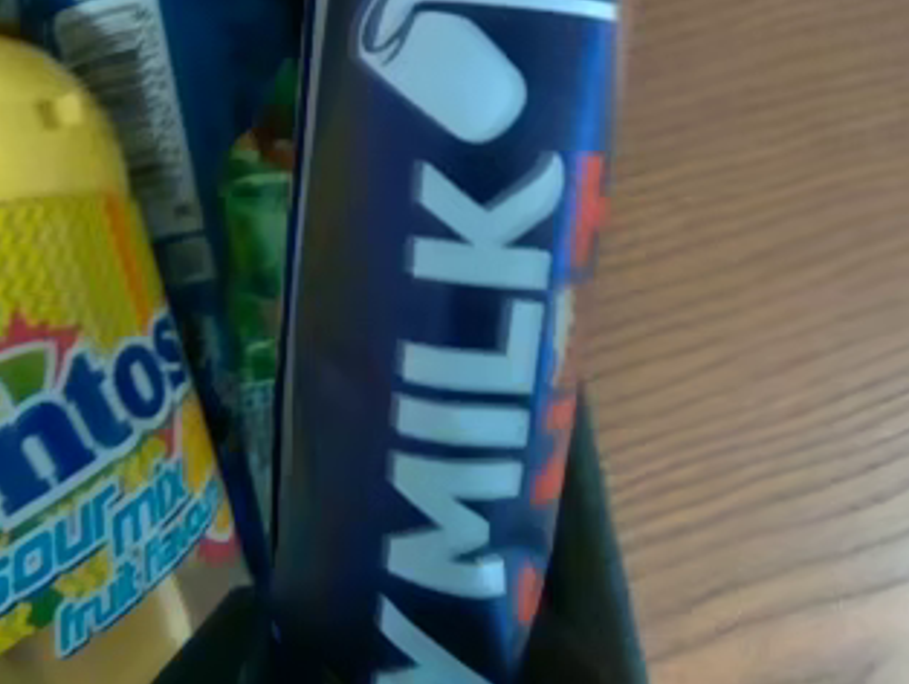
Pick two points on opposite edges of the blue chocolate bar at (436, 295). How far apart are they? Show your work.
Physical span ≈ 2.2 cm
Endpoints: (291, 276), (575, 314)
Apparent span = √((575 - 291)² + (314 - 276)²) = 287 px
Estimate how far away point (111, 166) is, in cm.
11.0
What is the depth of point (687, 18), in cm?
21.8
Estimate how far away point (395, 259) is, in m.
0.065
